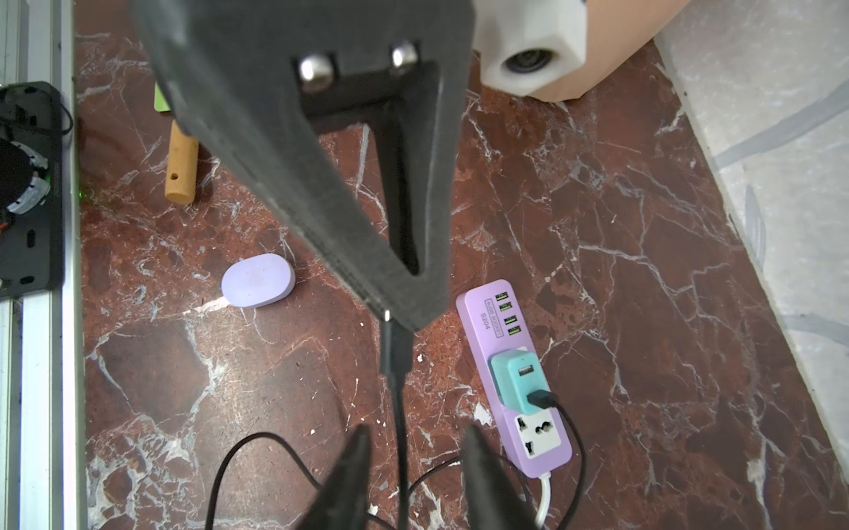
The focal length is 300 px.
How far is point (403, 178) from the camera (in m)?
0.090
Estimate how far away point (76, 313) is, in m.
0.266
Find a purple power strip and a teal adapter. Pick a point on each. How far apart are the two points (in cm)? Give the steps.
Purple power strip: at (491, 339), depth ≈ 27.2 cm
Teal adapter: at (517, 369), depth ≈ 22.5 cm
Offset across the image ≈ 1.3 cm
Depth offset = 27.2 - 22.5 = 4.7 cm
Distance = √(offset across the image² + depth offset²) = √(1.3² + 4.7²) = 4.9 cm
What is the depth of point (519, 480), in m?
0.279
